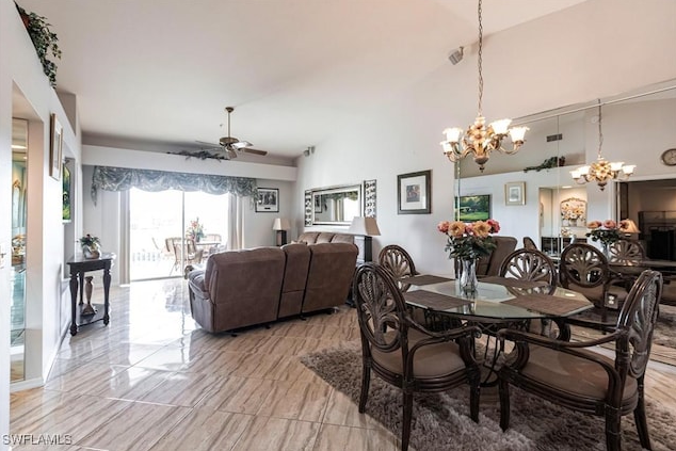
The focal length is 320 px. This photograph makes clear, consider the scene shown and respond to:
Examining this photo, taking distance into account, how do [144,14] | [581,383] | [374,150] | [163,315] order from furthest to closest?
1. [374,150]
2. [163,315]
3. [144,14]
4. [581,383]

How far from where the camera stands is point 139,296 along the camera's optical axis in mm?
5307

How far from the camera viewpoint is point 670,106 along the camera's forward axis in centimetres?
277

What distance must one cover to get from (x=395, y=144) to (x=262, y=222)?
160 inches

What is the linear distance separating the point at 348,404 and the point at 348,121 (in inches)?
194

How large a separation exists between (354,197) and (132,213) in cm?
447

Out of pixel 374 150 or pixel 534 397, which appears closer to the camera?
pixel 534 397

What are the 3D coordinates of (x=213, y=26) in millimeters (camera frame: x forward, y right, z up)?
(3106, -1191, 1911)

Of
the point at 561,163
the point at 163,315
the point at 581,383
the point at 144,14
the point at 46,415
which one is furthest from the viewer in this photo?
the point at 163,315

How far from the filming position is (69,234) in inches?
166

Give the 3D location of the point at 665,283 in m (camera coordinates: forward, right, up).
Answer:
(2.91, 2.95, -0.52)

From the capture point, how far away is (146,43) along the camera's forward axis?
3.24 m

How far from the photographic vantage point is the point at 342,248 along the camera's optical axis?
13.2ft

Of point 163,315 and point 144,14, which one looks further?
point 163,315

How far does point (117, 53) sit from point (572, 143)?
16.0 ft

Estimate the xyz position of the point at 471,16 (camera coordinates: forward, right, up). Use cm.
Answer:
(351, 146, 227)

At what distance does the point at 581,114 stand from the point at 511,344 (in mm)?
2453

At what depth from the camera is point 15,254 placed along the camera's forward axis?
2476 mm

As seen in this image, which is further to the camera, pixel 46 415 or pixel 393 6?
pixel 393 6

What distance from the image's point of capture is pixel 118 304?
483 centimetres

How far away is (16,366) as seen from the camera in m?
2.41

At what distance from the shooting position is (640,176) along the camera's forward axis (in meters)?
2.98

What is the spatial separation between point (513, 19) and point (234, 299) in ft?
14.0
